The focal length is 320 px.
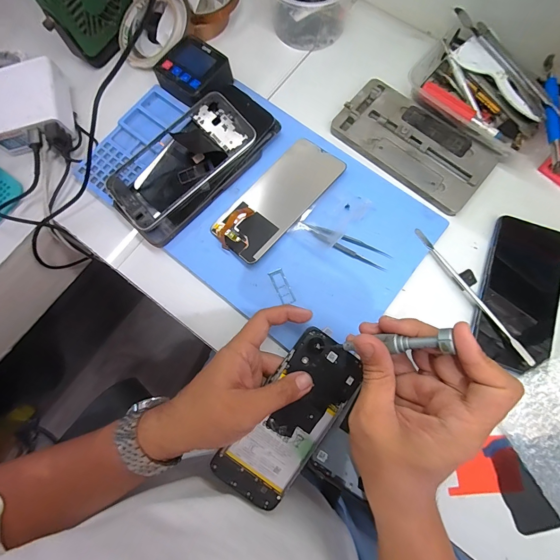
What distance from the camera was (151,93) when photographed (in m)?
0.392

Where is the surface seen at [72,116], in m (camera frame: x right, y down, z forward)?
(-0.254, -0.200, 0.392)

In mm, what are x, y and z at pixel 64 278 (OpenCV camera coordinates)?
(-304, -2, 451)

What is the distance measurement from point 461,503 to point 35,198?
553 mm

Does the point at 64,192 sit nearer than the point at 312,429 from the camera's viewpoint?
No

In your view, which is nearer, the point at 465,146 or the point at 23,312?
the point at 465,146

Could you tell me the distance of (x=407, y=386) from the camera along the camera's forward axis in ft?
0.822

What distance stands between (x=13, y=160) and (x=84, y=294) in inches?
30.32

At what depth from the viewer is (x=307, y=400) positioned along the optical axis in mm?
300

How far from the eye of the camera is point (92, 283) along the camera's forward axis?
1.066 metres

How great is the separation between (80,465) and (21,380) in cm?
100.1

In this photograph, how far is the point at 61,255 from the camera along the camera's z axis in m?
0.422

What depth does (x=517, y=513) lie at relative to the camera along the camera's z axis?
0.294 m

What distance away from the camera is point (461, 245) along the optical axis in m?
0.354

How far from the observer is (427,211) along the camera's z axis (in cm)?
35.9

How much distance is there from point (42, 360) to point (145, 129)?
1.007 m

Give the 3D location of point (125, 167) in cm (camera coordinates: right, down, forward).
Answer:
(-17.5, -12.7, 36.2)

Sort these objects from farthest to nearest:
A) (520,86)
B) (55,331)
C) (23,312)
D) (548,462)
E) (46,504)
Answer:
(55,331) → (23,312) → (520,86) → (548,462) → (46,504)

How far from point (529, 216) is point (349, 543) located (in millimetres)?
417

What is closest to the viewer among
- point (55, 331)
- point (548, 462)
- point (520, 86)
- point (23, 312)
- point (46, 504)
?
point (46, 504)

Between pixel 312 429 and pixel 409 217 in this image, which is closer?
pixel 312 429

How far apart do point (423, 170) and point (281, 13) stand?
0.916 ft

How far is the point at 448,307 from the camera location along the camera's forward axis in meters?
0.340
